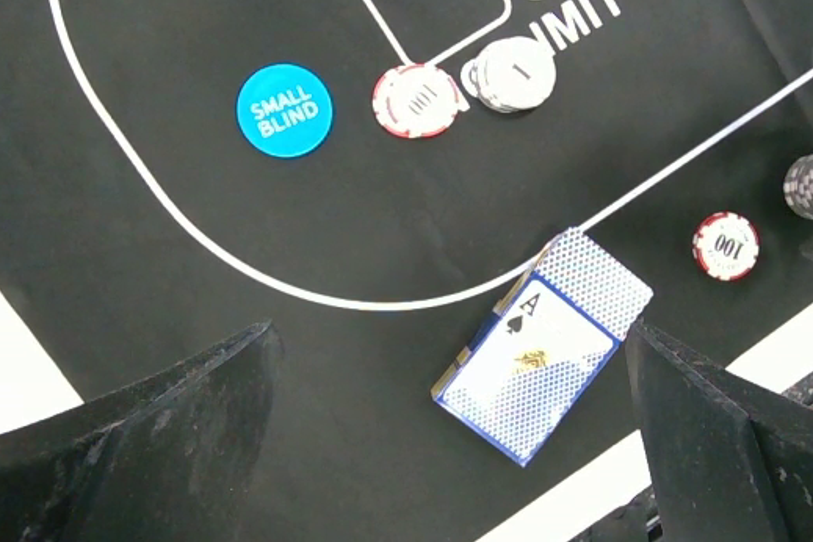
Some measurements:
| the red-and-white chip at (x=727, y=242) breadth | 4.1 cm |
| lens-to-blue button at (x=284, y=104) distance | 33.3 cm |
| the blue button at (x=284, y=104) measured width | 5.1 cm |
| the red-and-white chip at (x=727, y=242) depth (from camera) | 36.9 cm |
